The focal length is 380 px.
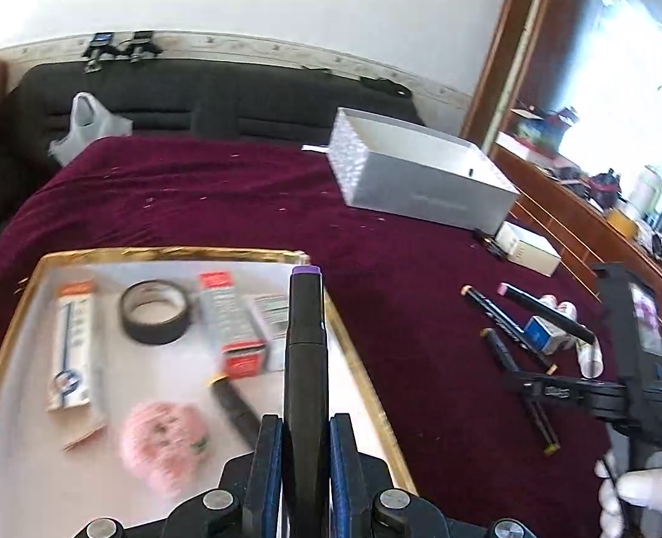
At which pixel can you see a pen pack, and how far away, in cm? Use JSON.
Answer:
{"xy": [74, 353], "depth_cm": 19.8}

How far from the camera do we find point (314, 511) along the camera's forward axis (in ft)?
0.294

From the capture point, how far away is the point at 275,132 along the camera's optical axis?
143.4 cm

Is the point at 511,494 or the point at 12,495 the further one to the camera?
the point at 511,494

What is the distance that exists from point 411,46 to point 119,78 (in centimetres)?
130.4

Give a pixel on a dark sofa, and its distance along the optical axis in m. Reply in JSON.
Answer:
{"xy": [176, 94], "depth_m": 1.252}

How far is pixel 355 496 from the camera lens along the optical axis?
0.074 metres

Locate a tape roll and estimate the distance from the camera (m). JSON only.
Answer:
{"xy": [155, 313], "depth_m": 0.273}

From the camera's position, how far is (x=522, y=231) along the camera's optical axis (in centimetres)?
60.6

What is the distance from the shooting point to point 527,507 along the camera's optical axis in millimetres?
212

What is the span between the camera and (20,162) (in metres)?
1.027

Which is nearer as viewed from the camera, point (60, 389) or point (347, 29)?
point (60, 389)

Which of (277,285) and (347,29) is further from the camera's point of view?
(347,29)

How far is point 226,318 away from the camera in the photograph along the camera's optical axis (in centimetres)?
25.4

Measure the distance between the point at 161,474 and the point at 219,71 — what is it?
150.5 cm

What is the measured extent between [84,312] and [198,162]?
1.224 feet

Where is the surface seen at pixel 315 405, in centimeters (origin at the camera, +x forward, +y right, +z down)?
(11.1, -0.4, 4.2)

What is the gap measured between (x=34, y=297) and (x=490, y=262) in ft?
1.854

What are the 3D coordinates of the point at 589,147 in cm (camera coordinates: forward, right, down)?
(117.4, 99.9, -51.7)

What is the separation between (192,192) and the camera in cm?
46.2
